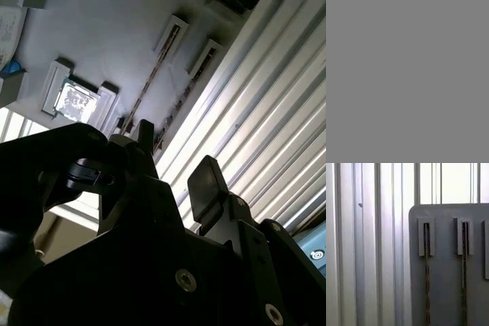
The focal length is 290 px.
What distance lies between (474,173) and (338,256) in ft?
0.532

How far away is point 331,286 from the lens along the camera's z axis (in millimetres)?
297

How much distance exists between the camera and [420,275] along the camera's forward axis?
28.7cm

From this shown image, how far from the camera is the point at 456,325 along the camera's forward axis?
28.6 cm

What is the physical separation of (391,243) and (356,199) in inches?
2.22

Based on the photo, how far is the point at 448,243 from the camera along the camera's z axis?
28.3 cm

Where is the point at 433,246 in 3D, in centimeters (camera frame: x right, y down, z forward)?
(2.5, 0.2, 27.1)

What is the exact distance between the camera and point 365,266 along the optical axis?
295mm

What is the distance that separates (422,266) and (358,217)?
82 millimetres

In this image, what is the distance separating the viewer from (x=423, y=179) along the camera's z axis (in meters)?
0.290

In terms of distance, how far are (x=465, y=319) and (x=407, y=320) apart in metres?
0.060

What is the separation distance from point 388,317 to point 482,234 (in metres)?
0.128

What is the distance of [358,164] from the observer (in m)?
0.294

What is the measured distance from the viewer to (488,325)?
284mm

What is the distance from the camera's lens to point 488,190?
0.287m

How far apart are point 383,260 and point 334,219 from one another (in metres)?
0.064

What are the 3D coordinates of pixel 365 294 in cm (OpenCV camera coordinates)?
(-4.3, 5.2, 29.6)

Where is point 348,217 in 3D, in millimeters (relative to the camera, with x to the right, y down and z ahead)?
(-59, -27, 295)
